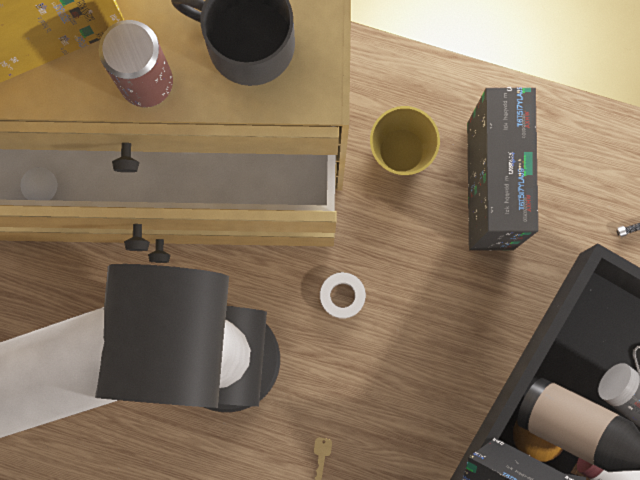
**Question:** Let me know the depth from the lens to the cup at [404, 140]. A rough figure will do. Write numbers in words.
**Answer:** six feet

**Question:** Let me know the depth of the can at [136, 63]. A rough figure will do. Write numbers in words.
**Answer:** four feet

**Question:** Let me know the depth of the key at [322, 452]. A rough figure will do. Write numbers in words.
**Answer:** six feet

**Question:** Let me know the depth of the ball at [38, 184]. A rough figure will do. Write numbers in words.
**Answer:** five feet

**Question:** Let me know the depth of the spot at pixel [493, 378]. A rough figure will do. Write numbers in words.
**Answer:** six feet

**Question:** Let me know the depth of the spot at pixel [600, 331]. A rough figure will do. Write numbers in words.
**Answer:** six feet

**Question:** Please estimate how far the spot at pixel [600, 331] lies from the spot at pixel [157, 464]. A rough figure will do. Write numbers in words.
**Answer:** two feet

